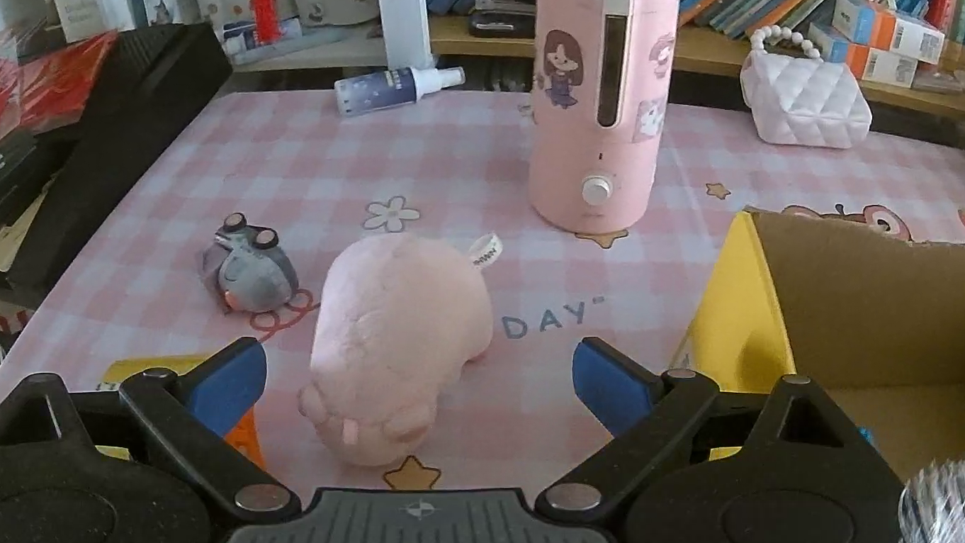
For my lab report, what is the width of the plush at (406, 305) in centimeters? 6.6
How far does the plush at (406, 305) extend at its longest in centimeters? 10.3
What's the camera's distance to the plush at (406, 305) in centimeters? 22.0
